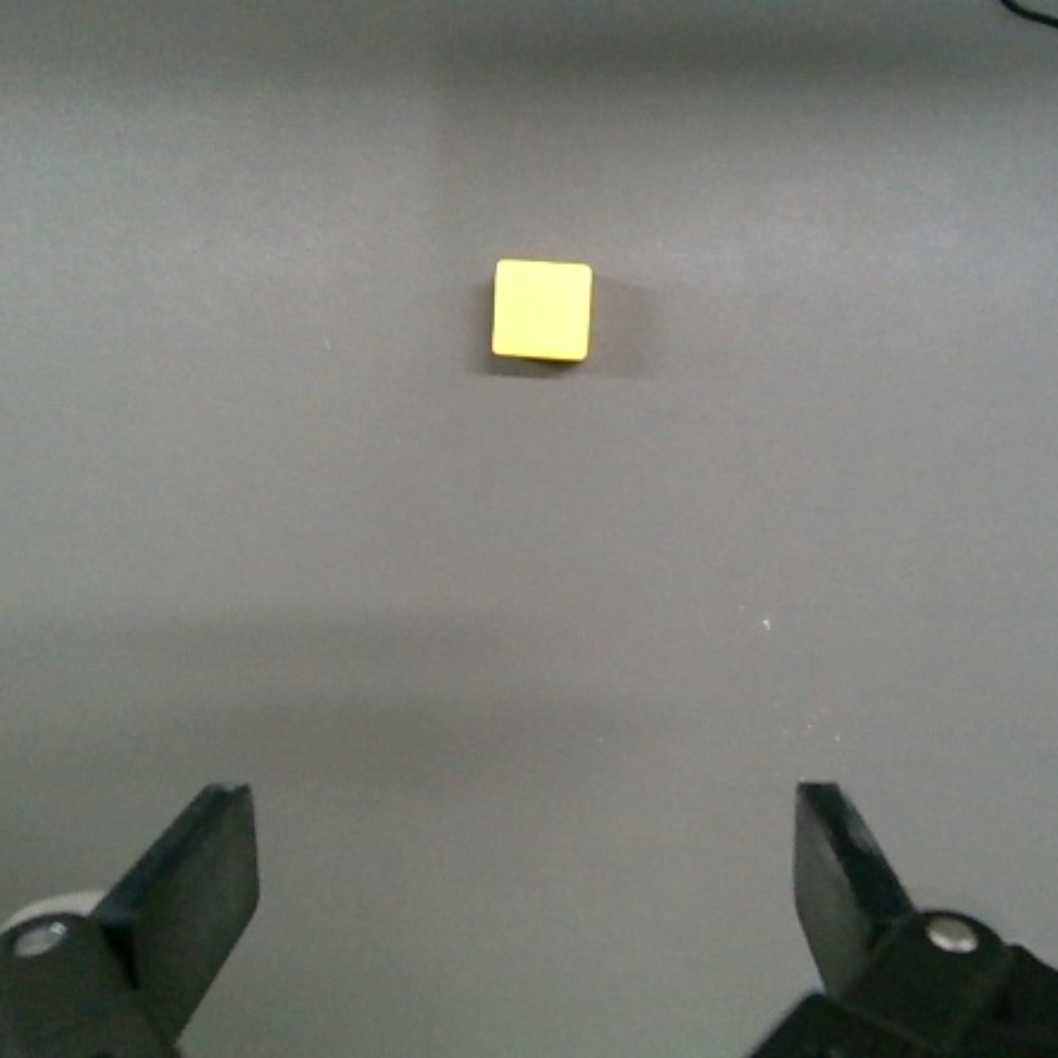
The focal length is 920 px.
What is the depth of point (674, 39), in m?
0.513
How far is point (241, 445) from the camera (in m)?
0.556
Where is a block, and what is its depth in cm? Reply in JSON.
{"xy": [540, 310], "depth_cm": 48.7}
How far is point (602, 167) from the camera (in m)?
0.524
